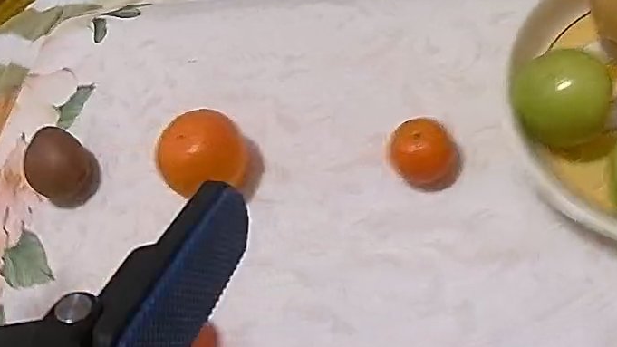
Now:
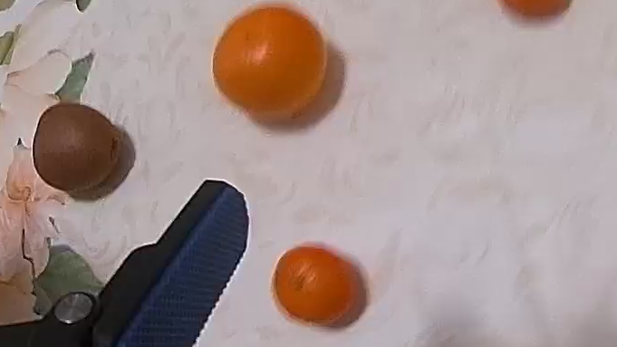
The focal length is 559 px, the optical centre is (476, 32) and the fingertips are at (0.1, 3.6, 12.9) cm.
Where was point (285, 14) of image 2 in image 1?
[221, 122]
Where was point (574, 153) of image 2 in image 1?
[401, 313]
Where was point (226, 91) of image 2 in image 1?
[162, 169]
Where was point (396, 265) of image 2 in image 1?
out of view
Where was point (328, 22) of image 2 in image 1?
[262, 132]
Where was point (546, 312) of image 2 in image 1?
out of view
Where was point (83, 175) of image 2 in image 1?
[57, 188]
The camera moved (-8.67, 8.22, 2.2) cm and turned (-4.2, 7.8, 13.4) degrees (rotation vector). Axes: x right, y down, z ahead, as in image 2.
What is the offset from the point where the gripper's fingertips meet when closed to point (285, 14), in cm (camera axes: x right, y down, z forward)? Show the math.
Same point in image 1: (221, 122)
Lens distortion: too large to triangulate
Estimated depth: about 25.9 cm
Right of the camera: about -9.2 cm
Down from the camera: about -0.8 cm
Offset = (right, down, depth) - fingertips = (-9.2, -0.8, 25.9) - (0.1, 3.6, 12.9) = (-9.3, -4.4, 13.0) cm
Between the fingers? no
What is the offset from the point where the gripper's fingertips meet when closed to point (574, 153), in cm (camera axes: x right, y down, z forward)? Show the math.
Same point in image 1: (401, 313)
Lens distortion: significant, but it mostly cancels in the depth
Corrected for the turn = (401, 313) rotated by (4.2, -7.8, -13.4) degrees = (389, 287)
Parallax in x = 389 - 574 = -185 px
Pixels from centre = 389 - 476 = -87 px
Depth = (focal length * move right - pixels from centre * move ahead) / parallax = (559 * (-8.67) - (-87) * 2.2) / (-185) = (-4846.53 - (-191.4)) / (-185) = -4655.13 / (-185) = 25.2 cm
Right of the camera: about 4.5 cm
Down from the camera: about 5.6 cm
Offset = (right, down, depth) - fingertips = (4.5, 5.6, 25.2) - (0.1, 3.6, 12.9) = (4.4, 2.0, 12.3) cm
Between the fingers? no
